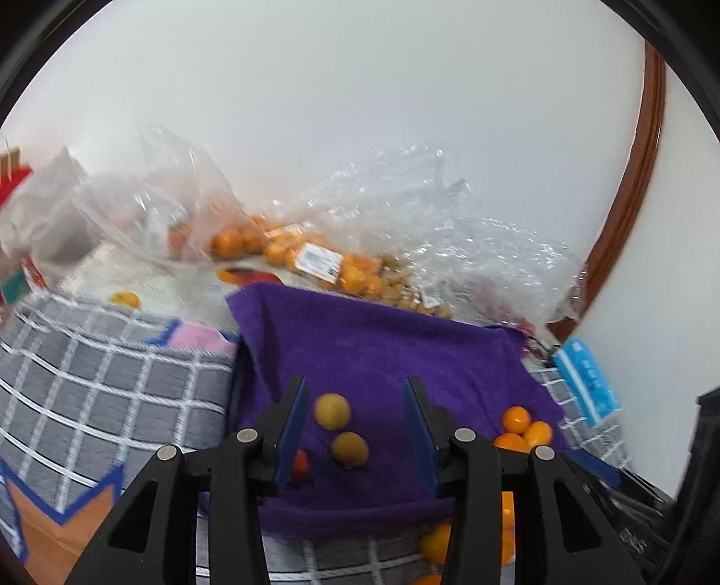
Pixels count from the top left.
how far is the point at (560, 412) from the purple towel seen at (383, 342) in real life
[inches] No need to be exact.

9

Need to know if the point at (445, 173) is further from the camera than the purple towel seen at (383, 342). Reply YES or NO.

YES

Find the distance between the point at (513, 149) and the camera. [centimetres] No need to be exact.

36

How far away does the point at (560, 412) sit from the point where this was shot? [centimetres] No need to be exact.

24

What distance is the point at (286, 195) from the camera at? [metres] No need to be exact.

0.37

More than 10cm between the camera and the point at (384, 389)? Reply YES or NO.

YES

